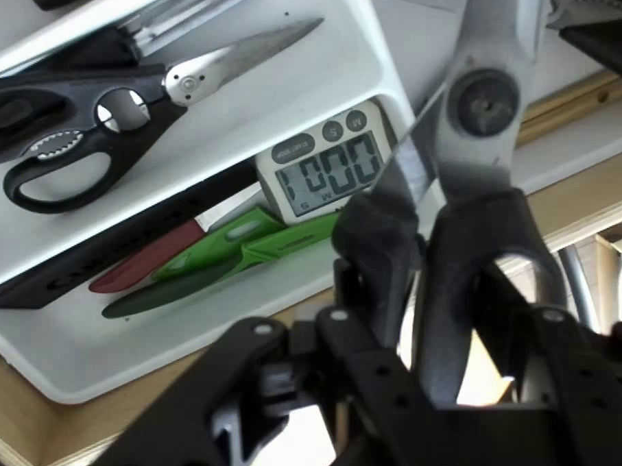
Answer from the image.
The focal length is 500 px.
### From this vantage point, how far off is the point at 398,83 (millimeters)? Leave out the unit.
260

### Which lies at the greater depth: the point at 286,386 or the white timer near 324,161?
white timer near 324,161

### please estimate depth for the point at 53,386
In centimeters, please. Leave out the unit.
32.3

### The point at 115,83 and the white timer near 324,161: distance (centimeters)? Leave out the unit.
12.2

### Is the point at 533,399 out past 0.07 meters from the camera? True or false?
True

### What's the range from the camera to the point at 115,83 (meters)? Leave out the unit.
0.262

